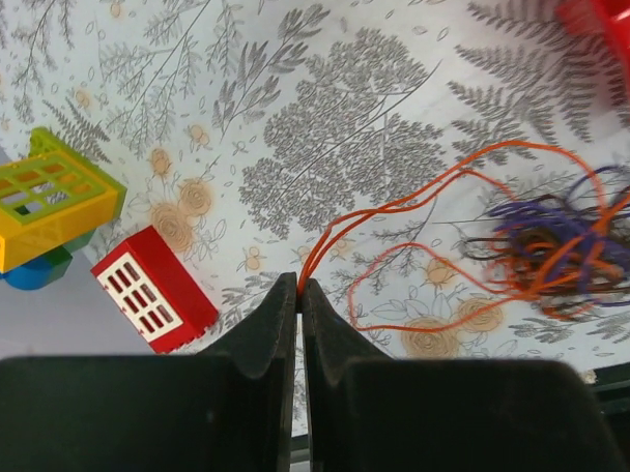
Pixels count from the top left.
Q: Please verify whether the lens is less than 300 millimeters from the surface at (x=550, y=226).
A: yes
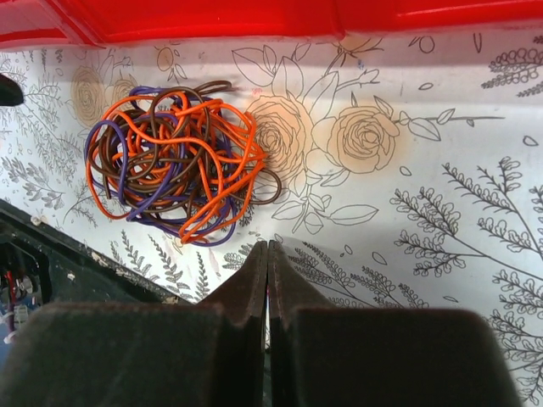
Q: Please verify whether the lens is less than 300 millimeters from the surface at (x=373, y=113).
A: yes
